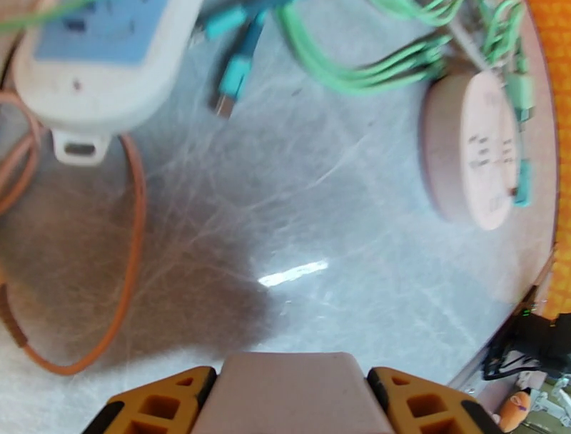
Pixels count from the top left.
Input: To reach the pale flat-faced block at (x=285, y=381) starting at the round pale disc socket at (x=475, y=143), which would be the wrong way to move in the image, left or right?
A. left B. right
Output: B
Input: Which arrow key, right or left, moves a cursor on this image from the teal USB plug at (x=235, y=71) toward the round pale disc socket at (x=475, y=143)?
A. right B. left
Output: A
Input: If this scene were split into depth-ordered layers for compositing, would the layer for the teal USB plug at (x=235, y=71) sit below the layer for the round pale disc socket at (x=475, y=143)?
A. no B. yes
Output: A
